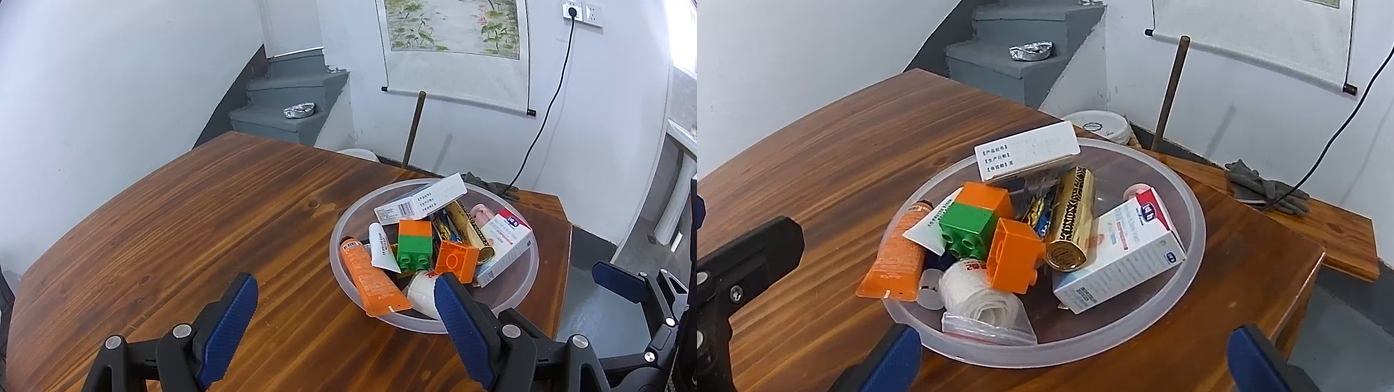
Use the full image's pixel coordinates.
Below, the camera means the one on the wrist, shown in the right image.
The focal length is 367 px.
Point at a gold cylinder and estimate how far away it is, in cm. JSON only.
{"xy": [1074, 220], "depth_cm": 20.8}
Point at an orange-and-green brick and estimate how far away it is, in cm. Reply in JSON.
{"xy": [970, 222], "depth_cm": 21.1}
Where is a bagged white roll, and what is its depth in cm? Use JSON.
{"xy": [979, 300], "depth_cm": 18.5}
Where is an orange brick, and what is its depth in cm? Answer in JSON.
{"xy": [1015, 255], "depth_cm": 18.3}
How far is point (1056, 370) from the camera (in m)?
0.191
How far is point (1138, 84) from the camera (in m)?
1.405
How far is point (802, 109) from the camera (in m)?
1.489
